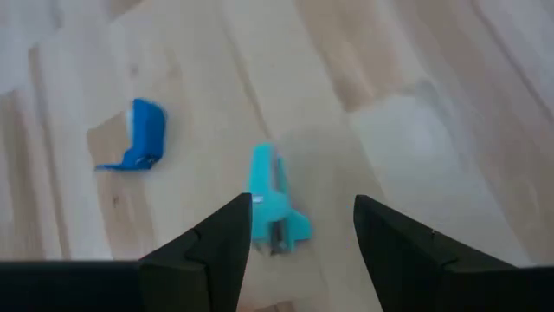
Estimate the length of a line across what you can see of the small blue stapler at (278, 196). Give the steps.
True size ≈ 4.9 cm
Opposite edges: (275, 150), (283, 252)
Size in the image = √((283 − 275)² + (252 − 150)²) = 102 px
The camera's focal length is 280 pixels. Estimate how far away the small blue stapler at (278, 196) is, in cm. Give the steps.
Depth = focal length × true size / size in the image = 280 × 4.9 / 102 = 13.5 cm
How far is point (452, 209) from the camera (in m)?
0.115
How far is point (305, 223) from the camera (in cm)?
13.0
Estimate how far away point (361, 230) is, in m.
0.094
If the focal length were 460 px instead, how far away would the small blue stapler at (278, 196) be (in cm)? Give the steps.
Depth = focal length × true size / size in the image = 460 × 4.9 / 102 = 22.1 cm
